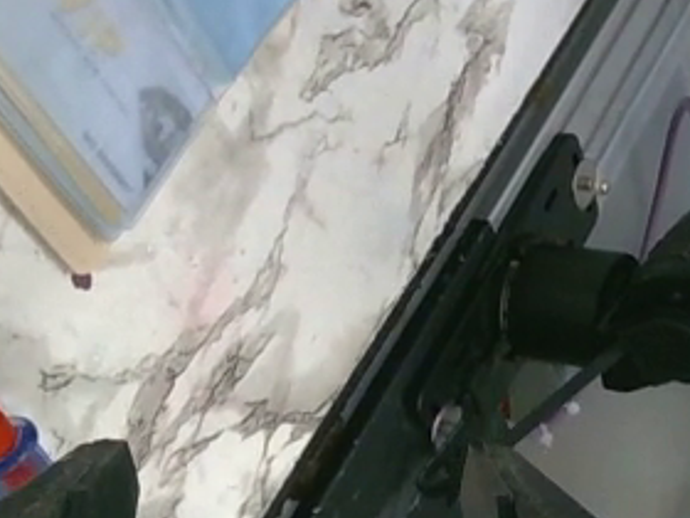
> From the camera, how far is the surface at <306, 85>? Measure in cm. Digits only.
38.5
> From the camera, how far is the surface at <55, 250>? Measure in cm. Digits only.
30.0
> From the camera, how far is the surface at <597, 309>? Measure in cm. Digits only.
47.2
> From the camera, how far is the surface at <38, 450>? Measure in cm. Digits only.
27.9
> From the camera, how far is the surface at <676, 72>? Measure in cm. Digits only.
68.2
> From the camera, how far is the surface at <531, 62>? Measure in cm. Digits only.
52.6
